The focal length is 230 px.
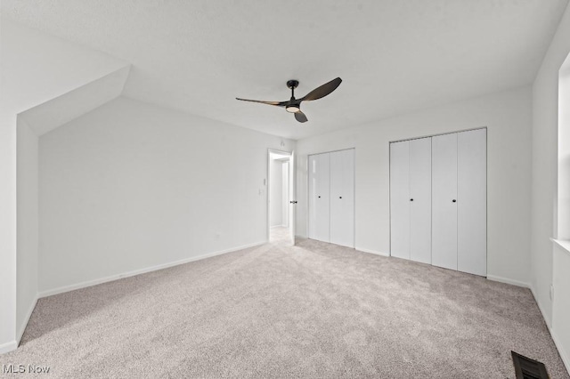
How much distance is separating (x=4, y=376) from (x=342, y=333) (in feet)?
7.41

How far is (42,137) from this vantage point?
2.47 m

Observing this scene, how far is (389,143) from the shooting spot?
13.0 feet

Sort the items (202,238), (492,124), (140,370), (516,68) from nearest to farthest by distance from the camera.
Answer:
(140,370), (516,68), (492,124), (202,238)

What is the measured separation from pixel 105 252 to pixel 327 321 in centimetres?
275

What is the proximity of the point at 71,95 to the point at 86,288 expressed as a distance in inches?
83.3

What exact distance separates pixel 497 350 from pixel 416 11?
2.46 m

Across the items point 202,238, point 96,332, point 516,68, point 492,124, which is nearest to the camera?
point 96,332

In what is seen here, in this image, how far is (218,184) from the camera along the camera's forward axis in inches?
160

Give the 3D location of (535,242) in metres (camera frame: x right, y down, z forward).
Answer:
(2.69, 0.57, 2.49)

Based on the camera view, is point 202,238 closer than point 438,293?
No

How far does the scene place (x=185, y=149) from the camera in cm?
363

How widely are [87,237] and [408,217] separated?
4.44 metres

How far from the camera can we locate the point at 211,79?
2568 millimetres

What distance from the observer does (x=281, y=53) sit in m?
2.07

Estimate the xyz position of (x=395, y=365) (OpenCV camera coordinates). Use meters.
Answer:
(0.74, 1.17, 1.54)

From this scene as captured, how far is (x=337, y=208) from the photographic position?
480 cm

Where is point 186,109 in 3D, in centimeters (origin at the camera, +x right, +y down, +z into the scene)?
(-149, -121, 351)

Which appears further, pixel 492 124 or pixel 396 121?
pixel 396 121

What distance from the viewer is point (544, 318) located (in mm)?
2037

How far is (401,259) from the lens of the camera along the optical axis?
3801 millimetres

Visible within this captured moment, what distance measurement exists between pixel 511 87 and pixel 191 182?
14.6ft

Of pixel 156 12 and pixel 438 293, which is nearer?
pixel 156 12
